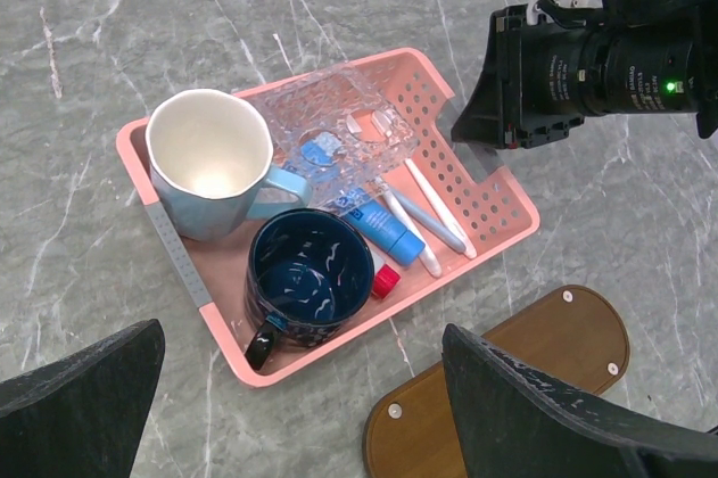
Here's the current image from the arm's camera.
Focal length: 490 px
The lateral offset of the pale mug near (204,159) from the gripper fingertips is 3 in to the left.
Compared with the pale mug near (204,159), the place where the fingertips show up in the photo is lower.
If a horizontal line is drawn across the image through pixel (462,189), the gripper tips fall below it.
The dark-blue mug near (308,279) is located 10 in from the end effector's fingertips.
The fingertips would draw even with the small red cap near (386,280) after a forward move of 7 in.
